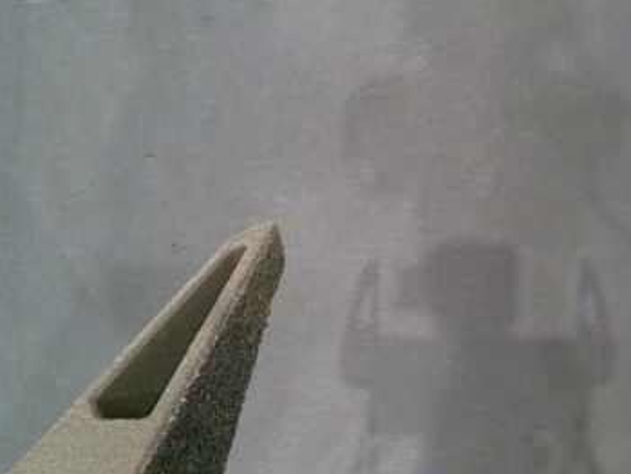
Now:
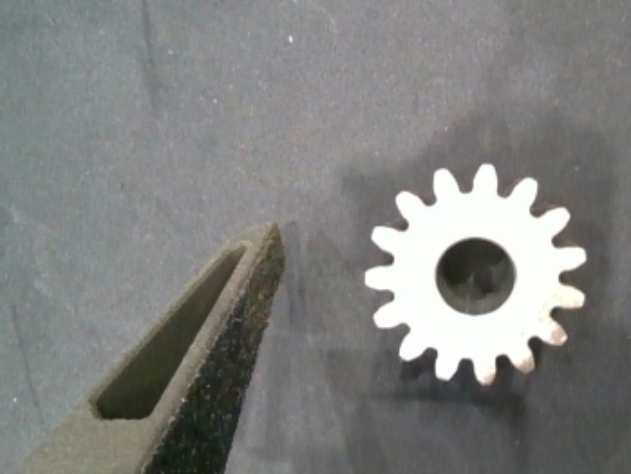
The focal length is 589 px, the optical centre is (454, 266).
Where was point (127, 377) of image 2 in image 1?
on the gripper
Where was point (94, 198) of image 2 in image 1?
out of view
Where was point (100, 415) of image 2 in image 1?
on the gripper
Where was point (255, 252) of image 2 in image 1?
on the gripper
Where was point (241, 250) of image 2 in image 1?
on the gripper
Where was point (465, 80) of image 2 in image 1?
out of view
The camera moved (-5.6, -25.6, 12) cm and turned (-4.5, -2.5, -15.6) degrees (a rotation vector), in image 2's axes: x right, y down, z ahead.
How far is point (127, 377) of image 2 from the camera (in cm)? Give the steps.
Same point in image 1: it moves with the camera, so can't triangulate
Depth by eye ≈ 8.4 cm
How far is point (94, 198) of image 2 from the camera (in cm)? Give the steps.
Same point in image 1: out of view, so can't triangulate
Depth by eye ≈ 13.8 cm
